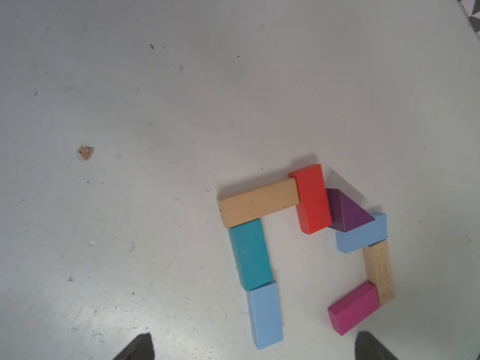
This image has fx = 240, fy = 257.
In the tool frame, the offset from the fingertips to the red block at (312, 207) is 3.1 inches to the right, 1.2 inches down and 5.9 inches forward.
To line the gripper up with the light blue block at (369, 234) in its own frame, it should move 6.0 inches to the right and 2.7 inches down.
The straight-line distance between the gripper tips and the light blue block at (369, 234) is 9.1 inches.
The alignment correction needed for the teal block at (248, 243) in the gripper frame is 0.5 inches to the right and 1.9 inches down.
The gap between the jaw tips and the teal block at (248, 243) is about 5.1 inches.
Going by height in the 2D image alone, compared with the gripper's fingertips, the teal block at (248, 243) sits higher.
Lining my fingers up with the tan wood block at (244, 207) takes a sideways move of 0.3 inches to the right.
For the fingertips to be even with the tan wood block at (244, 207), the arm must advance 5.1 inches.
